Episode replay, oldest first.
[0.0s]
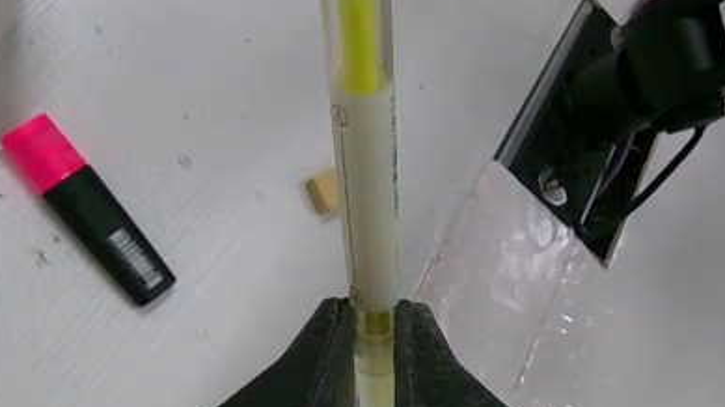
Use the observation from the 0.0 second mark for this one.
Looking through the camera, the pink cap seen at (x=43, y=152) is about 0.347 metres away.
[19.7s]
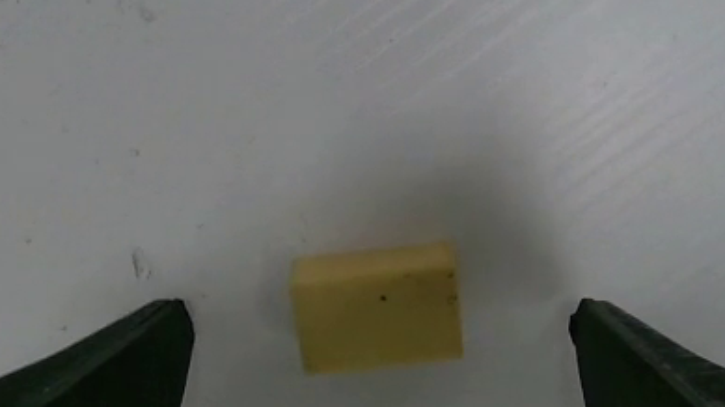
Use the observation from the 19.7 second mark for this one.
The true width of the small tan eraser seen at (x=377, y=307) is 0.032 metres.
